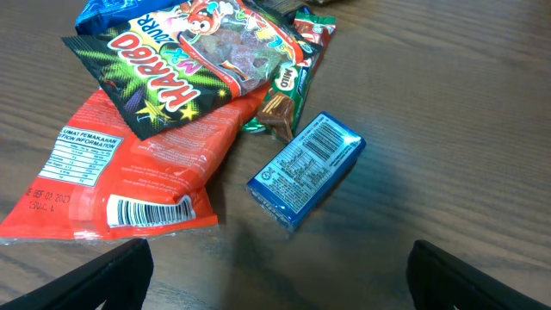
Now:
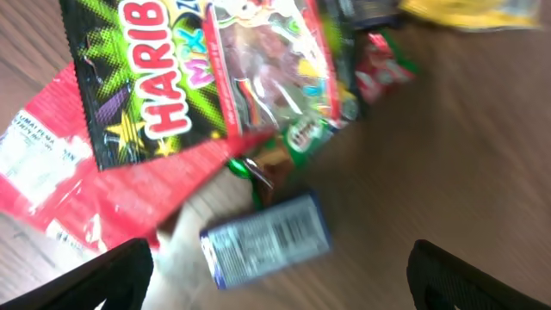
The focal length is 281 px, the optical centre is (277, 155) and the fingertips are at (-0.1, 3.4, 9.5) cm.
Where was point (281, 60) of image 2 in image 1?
[242, 37]
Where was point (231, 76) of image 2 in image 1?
[213, 62]
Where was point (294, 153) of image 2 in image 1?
[288, 92]
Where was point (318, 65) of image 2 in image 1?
[268, 30]
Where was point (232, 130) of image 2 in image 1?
[232, 85]
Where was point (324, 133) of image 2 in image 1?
[299, 73]
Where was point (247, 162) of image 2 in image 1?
[256, 118]
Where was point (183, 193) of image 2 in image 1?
[216, 139]
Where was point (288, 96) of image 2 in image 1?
[259, 55]
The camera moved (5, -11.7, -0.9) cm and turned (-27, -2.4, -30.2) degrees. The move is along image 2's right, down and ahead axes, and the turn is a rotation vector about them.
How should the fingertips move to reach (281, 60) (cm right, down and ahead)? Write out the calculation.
Match in image 1: (242, 37)
Lens distortion: small
Corrected for the turn = (242, 37) rotated by (27, 2.4, 30.2) degrees = (377, -169)
Shift in y = -169 - 60 = -229 px
Pixels from centre = -169 - 155 = -324 px
Depth = (focal length * move down - pixels from centre * move ahead) / shift = (281 * (-11.7) - (-324) * (-0.9)) / (-229) = (-3287.7 - 291.6) / (-229) = -3579.3 / (-229) = 15.6 cm
Right of the camera = (x - centre x) * depth / focal length = (281 - 277) * 15.6 / 281 = 0.2 cm
Down from the camera = (y - centre y) * depth / focal length = (60 - 155) * 15.6 / 281 = -5.3 cm
From the fingertips = (right, down, depth) - fingertips = (0.2, -5.3, 15.6) - (-0.1, 3.4, 9.5) = (0.3, -8.7, 6.1) cm
Would closing now pinch that exact spot? no
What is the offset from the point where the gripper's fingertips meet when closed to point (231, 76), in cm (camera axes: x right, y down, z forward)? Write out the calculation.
Match in image 1: (213, 62)
Lens distortion: small
Corrected for the turn = (213, 62) rotated by (27, 2.4, 30.2) degrees = (322, -149)
Shift in y = -149 - 76 = -225 px
Pixels from centre = -149 - 155 = -304 px
Depth = (focal length * move down - pixels from centre * move ahead) / shift = (281 * (-11.7) - (-304) * (-0.9)) / (-225) = (-3287.7 - 273.6) / (-225) = -3561.3 / (-225) = 15.8 cm
Right of the camera = (x - centre x) * depth / focal length = (231 - 277) * 15.8 / 281 = -2.6 cm
Down from the camera = (y - centre y) * depth / focal length = (76 - 155) * 15.8 / 281 = -4.4 cm
From the fingertips = (right, down, depth) - fingertips = (-2.6, -4.4, 15.8) - (-0.1, 3.4, 9.5) = (-2.5, -7.8, 6.3) cm
Would closing now pinch that exact spot? no
